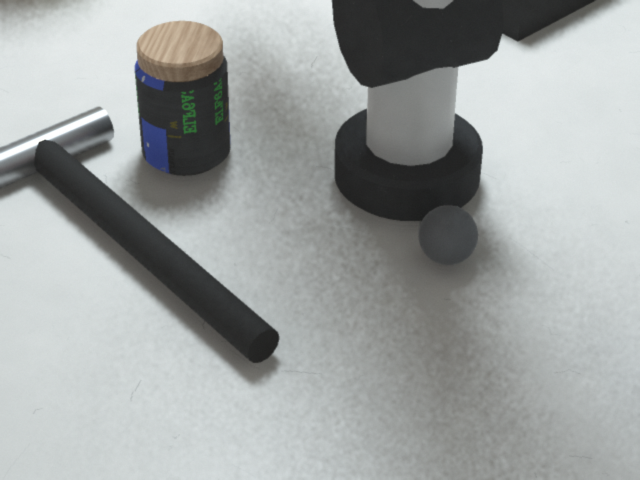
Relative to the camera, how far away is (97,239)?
3.259 feet

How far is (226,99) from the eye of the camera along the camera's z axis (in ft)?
3.378

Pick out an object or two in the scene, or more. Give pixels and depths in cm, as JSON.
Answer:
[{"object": "jar", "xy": [182, 97], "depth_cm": 99.9}, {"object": "ball", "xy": [448, 235], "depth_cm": 94.8}]

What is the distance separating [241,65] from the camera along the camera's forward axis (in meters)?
1.163

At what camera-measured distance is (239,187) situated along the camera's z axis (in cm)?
103.9

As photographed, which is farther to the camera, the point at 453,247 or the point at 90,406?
the point at 453,247

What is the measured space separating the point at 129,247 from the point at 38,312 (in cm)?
7.4

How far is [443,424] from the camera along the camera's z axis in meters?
0.863

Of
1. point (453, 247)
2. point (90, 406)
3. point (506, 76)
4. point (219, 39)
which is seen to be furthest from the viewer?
point (506, 76)

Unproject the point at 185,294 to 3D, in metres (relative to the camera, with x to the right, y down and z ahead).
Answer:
(-0.086, 0.035, 0.925)

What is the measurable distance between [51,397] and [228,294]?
12.6 centimetres

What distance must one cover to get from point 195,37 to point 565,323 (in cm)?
32.3

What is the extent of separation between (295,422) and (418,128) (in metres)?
0.234

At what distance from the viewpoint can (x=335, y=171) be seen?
1034mm

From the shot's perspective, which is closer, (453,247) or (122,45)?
(453,247)

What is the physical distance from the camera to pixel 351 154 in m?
1.012

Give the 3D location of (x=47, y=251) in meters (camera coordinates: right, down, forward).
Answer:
(-0.184, 0.008, 0.983)

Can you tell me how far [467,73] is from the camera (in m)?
1.156
